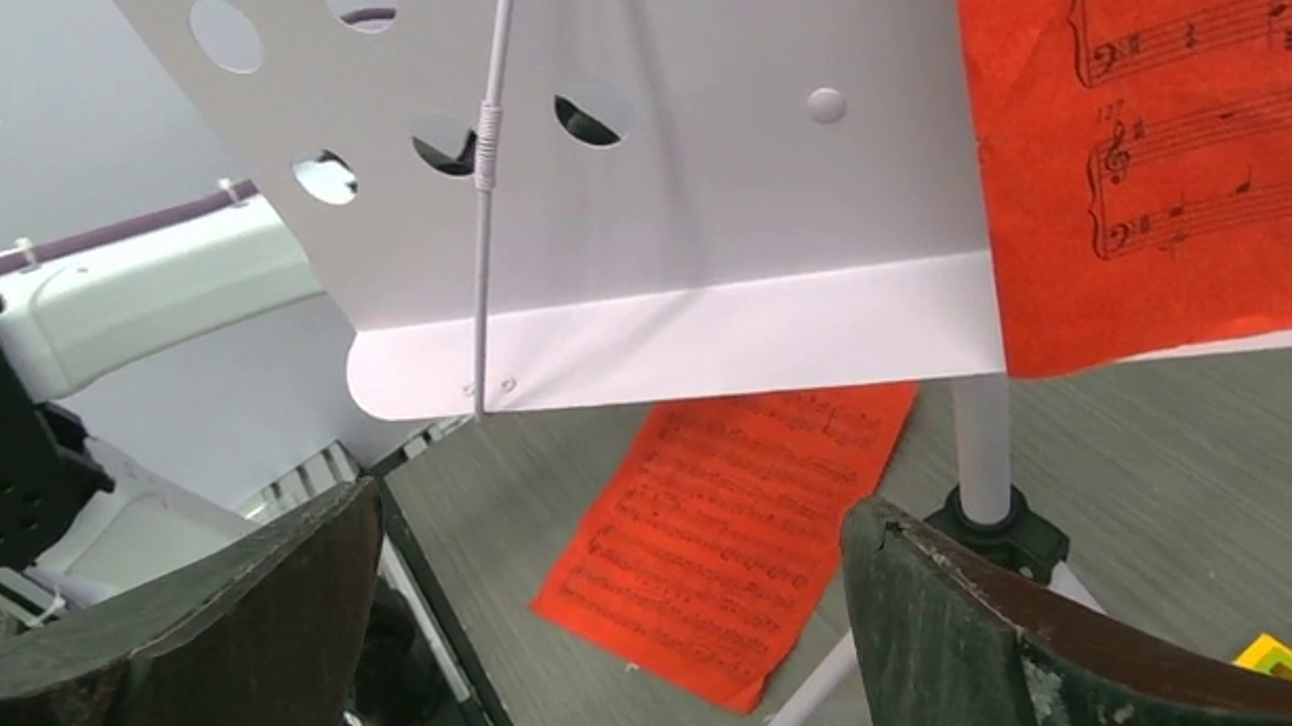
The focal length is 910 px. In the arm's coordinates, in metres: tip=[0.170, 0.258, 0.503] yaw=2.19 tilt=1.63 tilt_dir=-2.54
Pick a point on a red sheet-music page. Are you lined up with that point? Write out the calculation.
Red sheet-music page: at (1240, 47)
Spot straight below the gripper: below the image
Gap right in the image ≈ 0.117 m
Gap up in the image ≈ 0.059 m
Image right, in the arm's axes = (cos(yaw), sin(yaw)) = (cos(2.19), sin(2.19)) = (-0.580, 0.814)
Image up, in the arm's axes = (-sin(yaw), cos(yaw)) = (-0.814, -0.580)
Move = gap right * image right + gap up * image up = 0.117 * (-0.580, 0.814) + 0.059 * (-0.814, -0.580) = (-0.116, 0.061) m
New position = tip + move = (0.170, 0.258) + (-0.116, 0.061) = (0.054, 0.319) m
Distance to move = sqrt((-0.116)^2 + 0.061^2) = 0.131 m
Lined up (within 0.02 m)? 0.131 >= 0.02, so no
